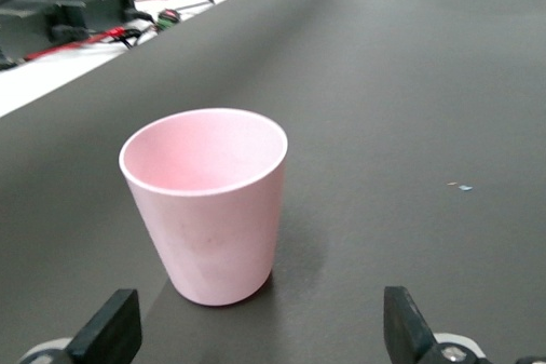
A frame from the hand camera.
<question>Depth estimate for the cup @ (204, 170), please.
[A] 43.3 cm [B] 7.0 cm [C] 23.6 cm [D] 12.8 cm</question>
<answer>C</answer>
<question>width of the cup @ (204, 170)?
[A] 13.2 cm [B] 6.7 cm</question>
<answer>B</answer>
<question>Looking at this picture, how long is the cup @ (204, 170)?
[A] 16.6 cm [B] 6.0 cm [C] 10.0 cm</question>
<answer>C</answer>
